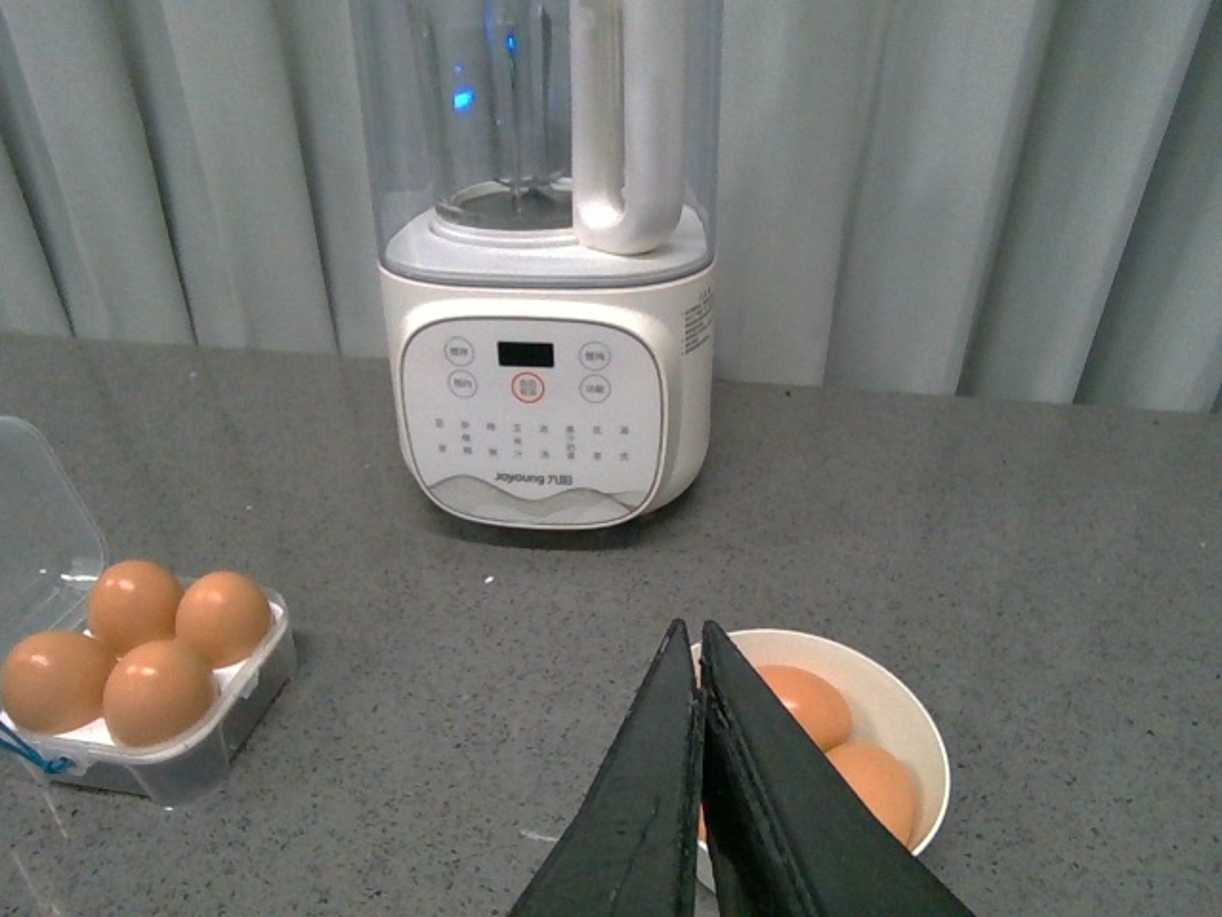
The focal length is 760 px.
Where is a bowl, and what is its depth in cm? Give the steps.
Position in the image: (892, 721)
Edges: (791, 631), (945, 810)
Span in the image = √((945 − 791)² + (810 − 631)²) = 236 px
Actual span ≈ 9.6 cm
Depth = focal length × actual span / span in the image = 760 × 9.6 / 236 = 30.9 cm
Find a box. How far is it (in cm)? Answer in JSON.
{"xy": [52, 545], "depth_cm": 38.0}
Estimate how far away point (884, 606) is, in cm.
43.8
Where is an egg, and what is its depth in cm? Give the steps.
Position in the image: (52, 677)
Edges: (38, 733), (67, 632)
Span in the image = √((67 − 38)² + (733 − 632)²) = 105 px
Actual span ≈ 4.2 cm
Depth = focal length × actual span / span in the image = 760 × 4.2 / 105 = 30.4 cm
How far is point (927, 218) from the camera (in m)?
0.624
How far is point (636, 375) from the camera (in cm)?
41.1
